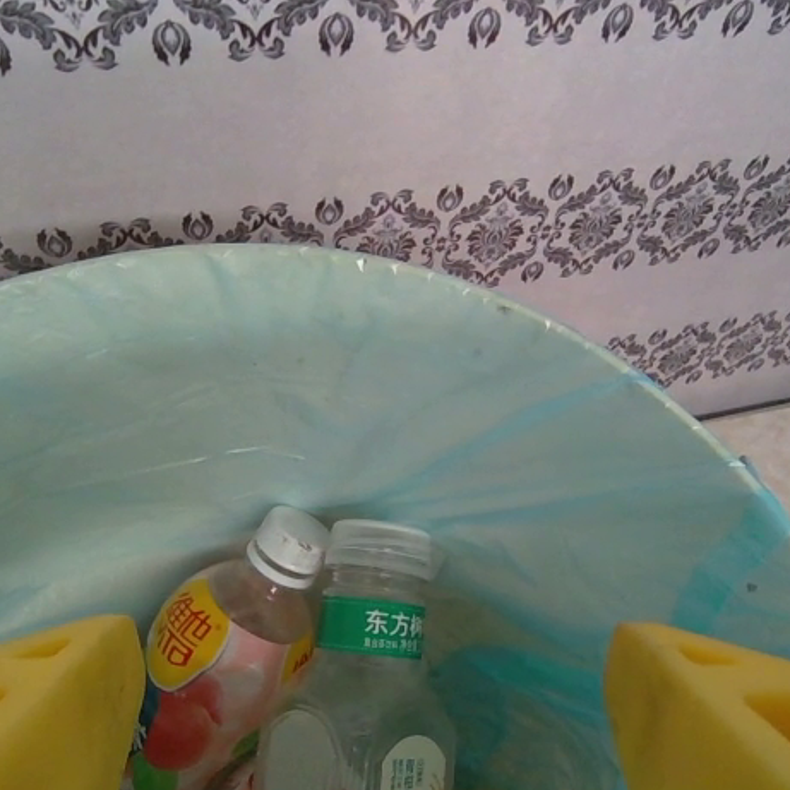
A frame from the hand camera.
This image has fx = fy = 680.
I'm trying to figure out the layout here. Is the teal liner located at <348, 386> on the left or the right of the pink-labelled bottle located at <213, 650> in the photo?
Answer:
right
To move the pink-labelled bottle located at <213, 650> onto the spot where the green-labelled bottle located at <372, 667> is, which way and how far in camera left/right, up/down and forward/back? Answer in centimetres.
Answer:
5.9 cm to the right, 0.2 cm down, 1.2 cm back
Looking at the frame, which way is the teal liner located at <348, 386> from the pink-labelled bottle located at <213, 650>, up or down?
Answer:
up
